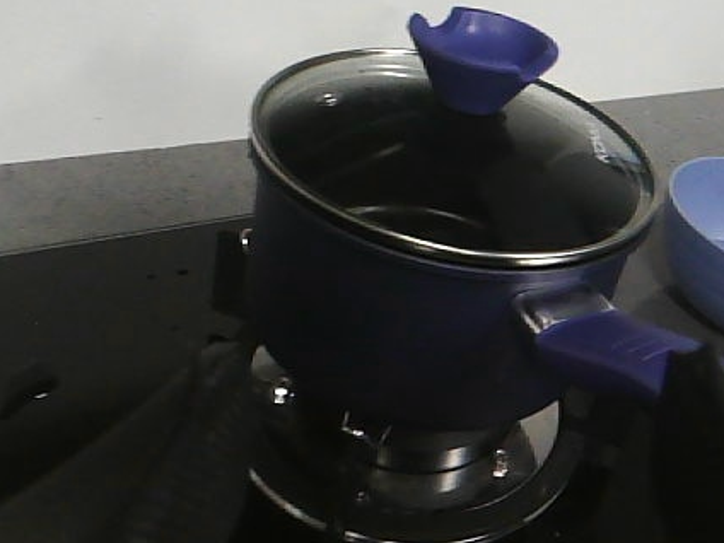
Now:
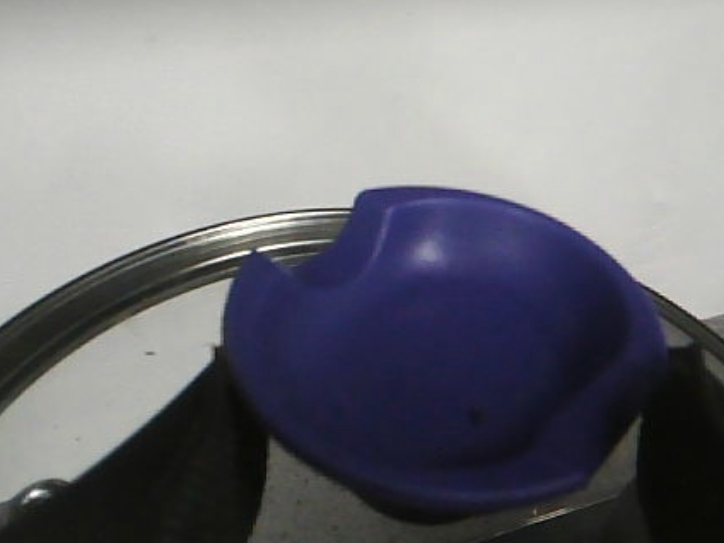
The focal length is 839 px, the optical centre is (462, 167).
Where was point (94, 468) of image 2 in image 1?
on the gripper
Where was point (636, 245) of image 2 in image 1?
[366, 36]
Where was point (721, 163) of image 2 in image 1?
out of view
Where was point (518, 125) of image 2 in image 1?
out of view
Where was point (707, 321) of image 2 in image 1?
hidden
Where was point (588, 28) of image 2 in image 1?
out of view
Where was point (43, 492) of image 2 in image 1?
on the gripper
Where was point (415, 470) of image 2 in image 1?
on the gripper
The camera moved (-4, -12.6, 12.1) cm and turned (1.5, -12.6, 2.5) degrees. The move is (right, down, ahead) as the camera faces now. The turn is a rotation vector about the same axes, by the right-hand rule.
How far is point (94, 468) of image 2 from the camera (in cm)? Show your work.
Match in image 1: it moves with the camera, so can't triangulate
Depth ≈ 8.0 cm
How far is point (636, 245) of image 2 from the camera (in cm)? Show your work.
Match in image 1: (366, 36)
Lens distortion: small
Corrected for the turn = (366, 36) rotated by (-1.5, 12.6, -2.5) degrees = (546, 59)
Disparity in y = 59 - 245 = -186 px
Pixels from centre = 59 - 167 = -108 px
Depth = (focal length * move down - pixels from centre * move ahead) / disparity = (839 * (-12.6) - (-108) * 12.1) / (-186) = (-10571.4 - (-1306.8)) / (-186) = -9264.6 / (-186) = 49.8 cm
